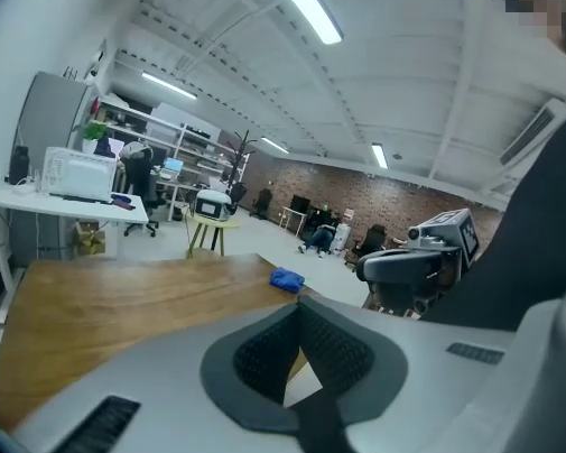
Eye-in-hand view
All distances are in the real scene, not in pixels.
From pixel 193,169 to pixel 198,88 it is 203.6 centimetres.
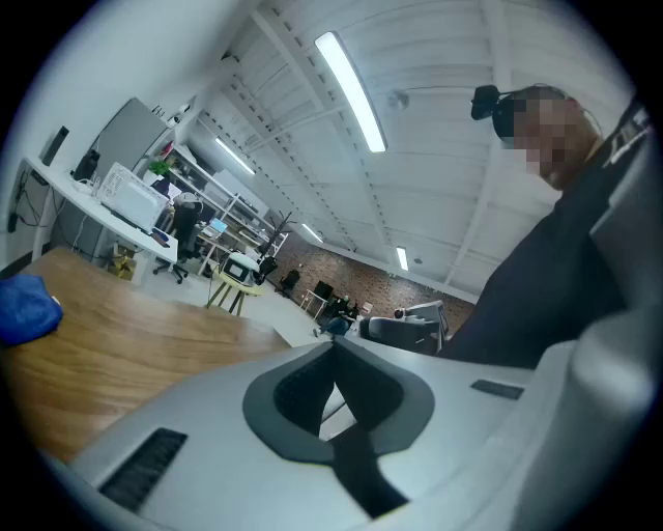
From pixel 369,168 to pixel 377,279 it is 369.4 centimetres.
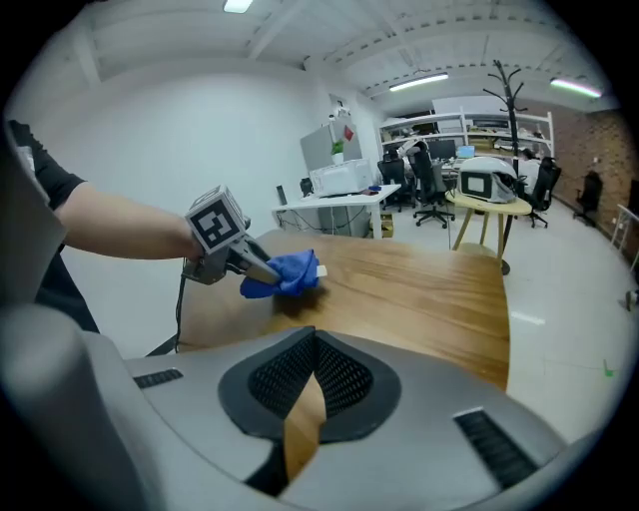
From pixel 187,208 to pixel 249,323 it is 137.1 centimetres.
